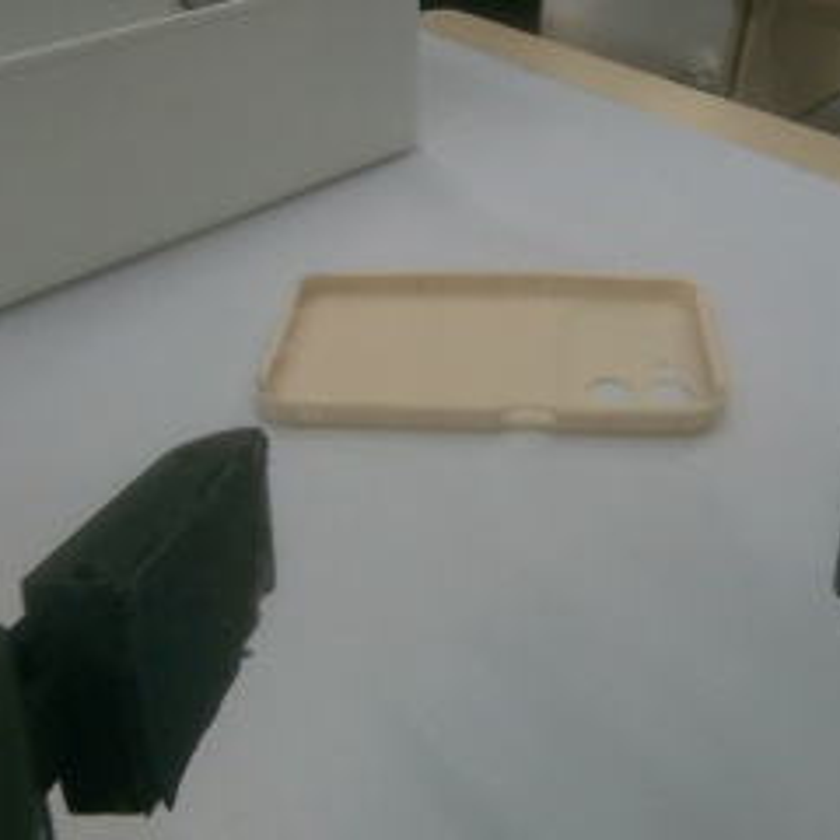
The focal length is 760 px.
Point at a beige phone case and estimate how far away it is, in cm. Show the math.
Position in the image: (421, 351)
Edge pixels: (275, 346), (719, 358)
Size in pixels = √((719 − 275)² + (358 − 346)²) = 444 px
Actual size ≈ 17.1 cm
Depth = focal length × actual size ÷ size in pixels = 760 × 17.1 ÷ 444 = 29.3 cm
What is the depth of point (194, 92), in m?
0.32
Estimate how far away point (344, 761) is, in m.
0.19
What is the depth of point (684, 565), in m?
0.23
